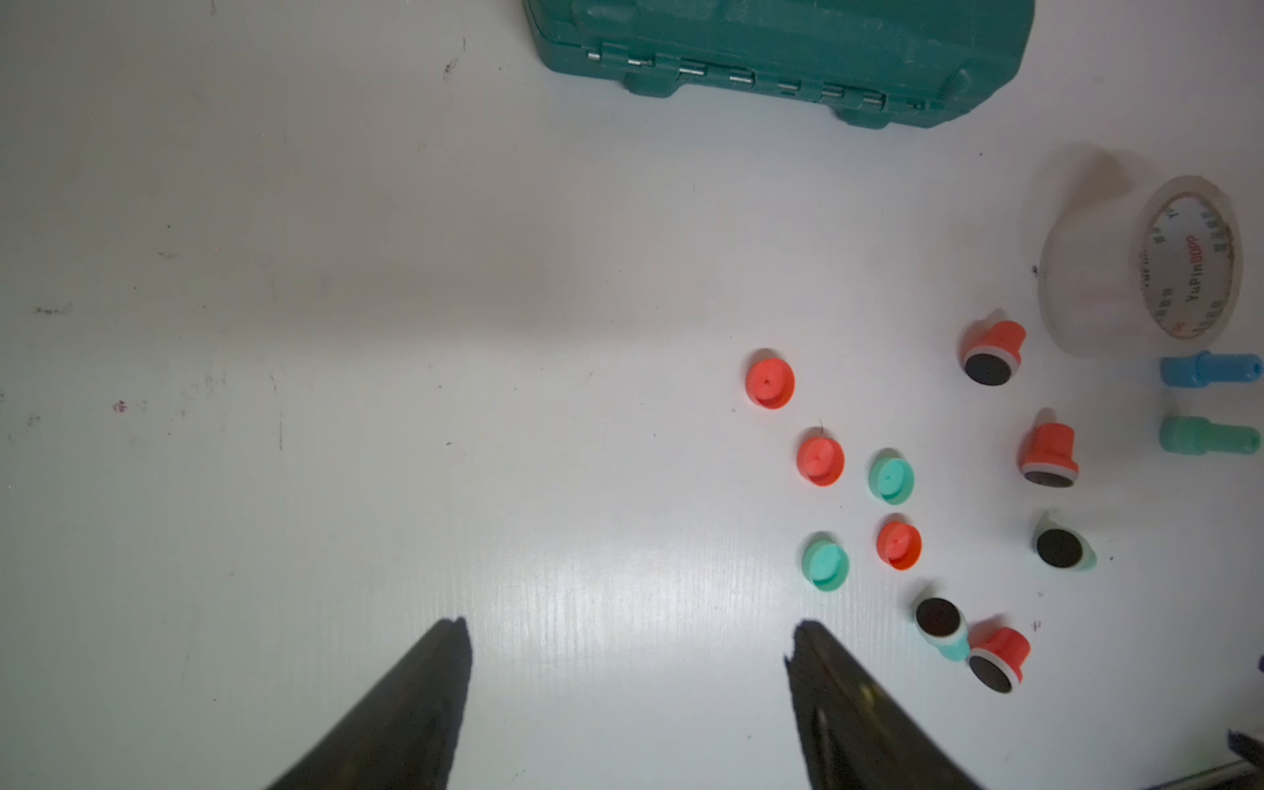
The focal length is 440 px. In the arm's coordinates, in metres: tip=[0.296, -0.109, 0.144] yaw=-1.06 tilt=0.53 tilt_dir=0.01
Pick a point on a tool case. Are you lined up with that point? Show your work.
Tool case: at (906, 61)
Going straight down, the gripper lands at: (559, 498)
Error right in the picture ≈ 0.153 m
Error up in the picture ≈ 0.194 m
Picture right, in the arm's axes = (cos(yaw), sin(yaw)) = (cos(-1.06), sin(-1.06)) = (0.489, -0.872)
Picture up, in the arm's axes = (-sin(yaw), cos(yaw)) = (0.872, 0.489)
Move = error right · picture right + error up · picture up = 0.153 · (0.489, -0.872) + 0.194 · (0.872, 0.489) = (0.244, -0.039) m
New position = tip + move = (0.296, -0.109) + (0.244, -0.039) = (0.540, -0.148) m
Distance to move = √(0.244² + (-0.039)²) = 0.247 m
Lined up (within 0.02 m)? 0.247 ≥ 0.02, so no
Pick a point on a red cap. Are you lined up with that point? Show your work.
Red cap: at (770, 376)
Going straight down, the gripper lands at: (559, 498)
Error right in the picture ≈ 0.116 m
Error up in the picture ≈ 0.058 m
Picture right, in the arm's axes = (cos(yaw), sin(yaw)) = (cos(-1.06), sin(-1.06)) = (0.489, -0.872)
Picture up, in the arm's axes = (-sin(yaw), cos(yaw)) = (0.872, 0.489)
Move = error right · picture right + error up · picture up = 0.116 · (0.489, -0.872) + 0.058 · (0.872, 0.489) = (0.107, -0.073) m
New position = tip + move = (0.296, -0.109) + (0.107, -0.073) = (0.403, -0.182) m
Distance to move = √(0.107² + (-0.073)²) = 0.130 m
Lined up (within 0.02 m)? 0.130 ≥ 0.02, so no
